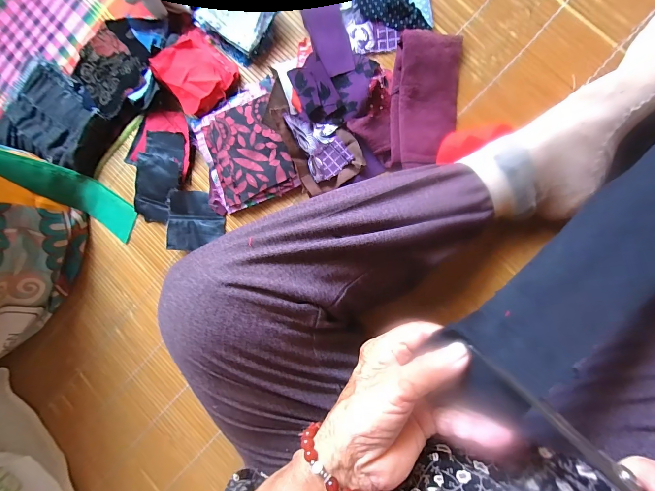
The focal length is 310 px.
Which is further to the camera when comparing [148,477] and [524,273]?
[148,477]

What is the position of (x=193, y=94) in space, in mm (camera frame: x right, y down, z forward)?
(-158, -179, 365)

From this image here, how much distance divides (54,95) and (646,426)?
745mm

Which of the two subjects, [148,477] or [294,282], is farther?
[148,477]

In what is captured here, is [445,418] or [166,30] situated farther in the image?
[166,30]

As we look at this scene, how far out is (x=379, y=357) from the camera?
222 mm

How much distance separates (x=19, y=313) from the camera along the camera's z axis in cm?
38.7

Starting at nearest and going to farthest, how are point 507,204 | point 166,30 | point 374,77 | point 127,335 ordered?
point 507,204 < point 374,77 < point 166,30 < point 127,335

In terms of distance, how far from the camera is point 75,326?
17.19 inches

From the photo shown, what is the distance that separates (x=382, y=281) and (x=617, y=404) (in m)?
0.212

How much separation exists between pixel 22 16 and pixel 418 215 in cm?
71.1

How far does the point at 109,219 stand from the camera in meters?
0.425

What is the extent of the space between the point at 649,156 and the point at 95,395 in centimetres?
66.1

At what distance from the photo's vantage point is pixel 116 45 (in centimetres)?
39.9

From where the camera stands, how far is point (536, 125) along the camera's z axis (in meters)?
0.294

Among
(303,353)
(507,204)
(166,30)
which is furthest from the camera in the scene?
(166,30)

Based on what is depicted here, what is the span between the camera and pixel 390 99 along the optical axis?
34.9 centimetres

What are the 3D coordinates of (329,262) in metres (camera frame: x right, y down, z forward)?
(0.002, 0.014, 0.252)

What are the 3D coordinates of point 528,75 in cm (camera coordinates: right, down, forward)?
(21.8, -18.5, 33.6)

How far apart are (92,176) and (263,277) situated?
33.9 centimetres

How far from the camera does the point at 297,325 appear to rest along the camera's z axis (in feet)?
0.781

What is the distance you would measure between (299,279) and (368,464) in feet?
0.421

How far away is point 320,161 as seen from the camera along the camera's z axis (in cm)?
36.0
